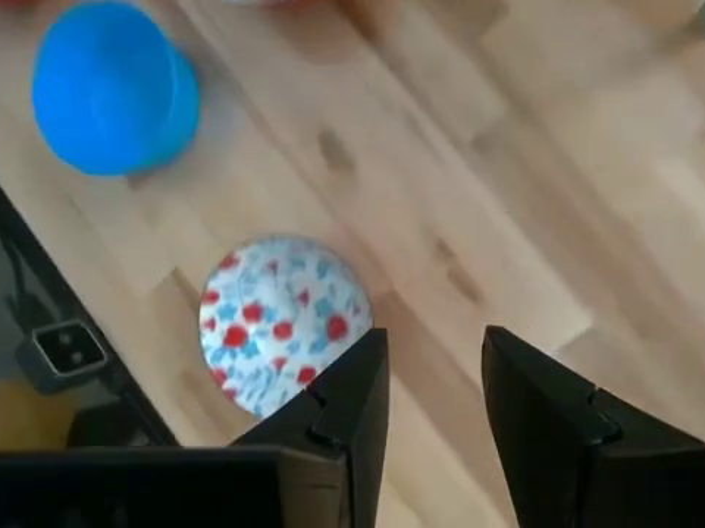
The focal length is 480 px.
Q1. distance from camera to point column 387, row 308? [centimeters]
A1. 33.9 cm

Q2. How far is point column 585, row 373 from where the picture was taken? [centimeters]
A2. 30.0 cm

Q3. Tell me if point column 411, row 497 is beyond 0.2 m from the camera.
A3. Yes

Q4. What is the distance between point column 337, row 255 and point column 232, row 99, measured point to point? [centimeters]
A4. 14.5 cm

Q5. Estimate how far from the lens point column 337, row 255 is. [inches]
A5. 13.6 in

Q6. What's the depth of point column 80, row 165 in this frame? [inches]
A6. 14.1 in

